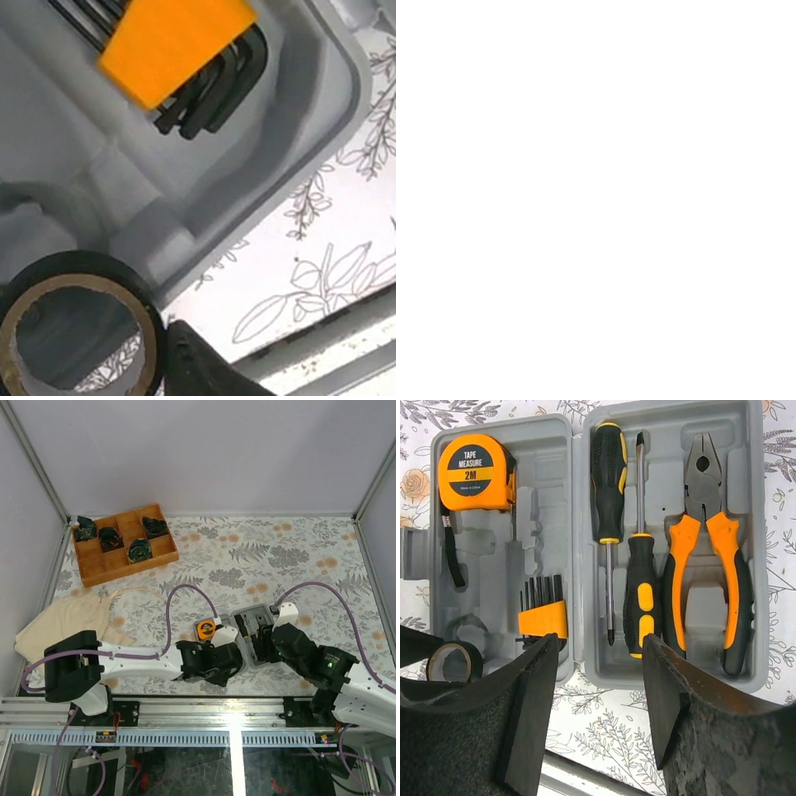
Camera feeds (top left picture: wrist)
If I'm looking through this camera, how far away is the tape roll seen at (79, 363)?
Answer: 15.3 centimetres
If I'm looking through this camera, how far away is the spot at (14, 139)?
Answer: 13.6 centimetres
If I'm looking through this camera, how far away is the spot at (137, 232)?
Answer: 15.9 centimetres
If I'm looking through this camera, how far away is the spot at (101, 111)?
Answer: 14.7 centimetres
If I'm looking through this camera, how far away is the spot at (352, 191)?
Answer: 18.8 centimetres
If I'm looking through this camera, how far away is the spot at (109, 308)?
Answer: 15.6 centimetres
